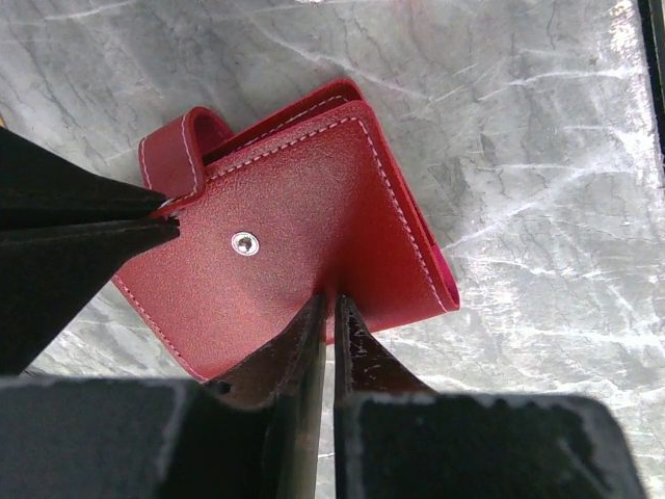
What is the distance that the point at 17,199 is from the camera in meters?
0.077

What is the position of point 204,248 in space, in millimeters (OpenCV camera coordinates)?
(-40, 0, 141)

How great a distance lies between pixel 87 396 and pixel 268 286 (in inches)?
4.39

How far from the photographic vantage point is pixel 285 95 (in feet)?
0.433

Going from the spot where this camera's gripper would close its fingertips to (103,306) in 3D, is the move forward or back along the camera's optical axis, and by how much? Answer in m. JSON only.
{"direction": "forward", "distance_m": 0.042}

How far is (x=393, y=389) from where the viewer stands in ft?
0.249

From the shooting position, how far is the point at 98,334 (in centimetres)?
20.0

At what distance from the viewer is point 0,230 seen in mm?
75

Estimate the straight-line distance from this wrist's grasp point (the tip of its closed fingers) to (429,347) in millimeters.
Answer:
44

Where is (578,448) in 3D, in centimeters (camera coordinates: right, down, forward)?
(1.7, 1.4, 3.0)

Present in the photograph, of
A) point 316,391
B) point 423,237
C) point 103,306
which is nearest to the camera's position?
point 316,391

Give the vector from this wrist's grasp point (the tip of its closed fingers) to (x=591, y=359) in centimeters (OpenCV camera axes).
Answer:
(9.1, 2.0, 0.4)

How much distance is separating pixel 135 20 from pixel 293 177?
6.6 centimetres

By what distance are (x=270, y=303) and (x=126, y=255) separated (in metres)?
0.057

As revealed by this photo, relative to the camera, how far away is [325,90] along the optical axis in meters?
0.124

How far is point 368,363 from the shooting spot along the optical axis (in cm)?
8.8

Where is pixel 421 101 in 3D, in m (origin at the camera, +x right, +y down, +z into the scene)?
(0.025, -0.041, 0.125)

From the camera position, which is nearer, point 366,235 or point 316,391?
point 316,391

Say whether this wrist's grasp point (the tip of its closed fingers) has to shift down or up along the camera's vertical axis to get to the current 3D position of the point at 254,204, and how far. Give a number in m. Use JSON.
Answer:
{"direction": "up", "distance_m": 0.031}

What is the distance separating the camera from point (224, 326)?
0.514ft

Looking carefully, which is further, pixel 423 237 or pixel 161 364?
pixel 161 364

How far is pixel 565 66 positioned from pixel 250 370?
10.7 cm

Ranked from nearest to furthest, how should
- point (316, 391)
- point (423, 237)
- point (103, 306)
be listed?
point (316, 391)
point (423, 237)
point (103, 306)

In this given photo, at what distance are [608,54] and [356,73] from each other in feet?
0.211

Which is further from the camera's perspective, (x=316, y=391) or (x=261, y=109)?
(x=261, y=109)

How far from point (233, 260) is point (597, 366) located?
5.19 inches

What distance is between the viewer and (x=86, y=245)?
3.50 inches
